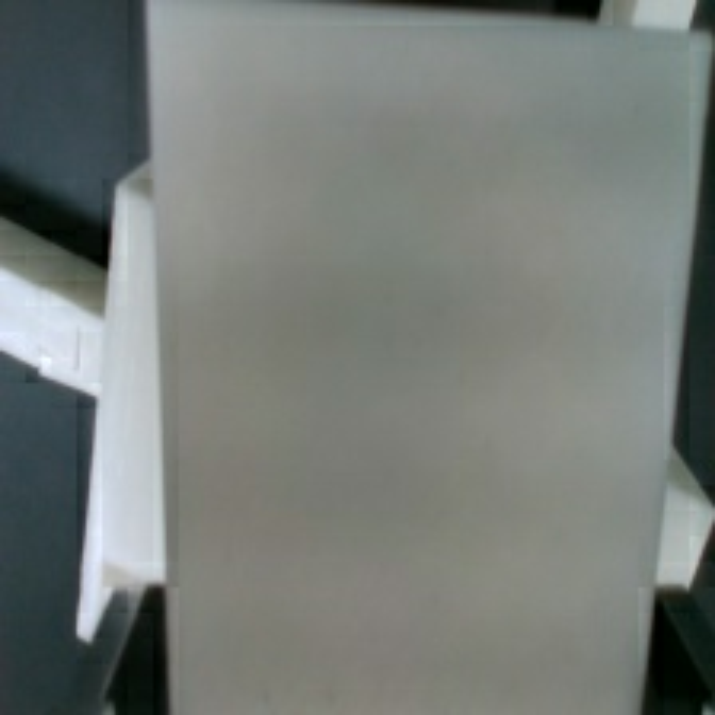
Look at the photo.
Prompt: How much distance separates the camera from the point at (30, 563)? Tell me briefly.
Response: Its depth is about 25.7 cm.

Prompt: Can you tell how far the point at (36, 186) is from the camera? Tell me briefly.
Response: It's about 22.3 cm away.

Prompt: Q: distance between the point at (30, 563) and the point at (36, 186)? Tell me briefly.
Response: My estimate is 11.0 cm.

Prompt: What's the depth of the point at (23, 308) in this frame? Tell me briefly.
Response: Approximately 20.3 cm.

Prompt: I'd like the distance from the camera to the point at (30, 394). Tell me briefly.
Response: 24.0 cm from the camera.

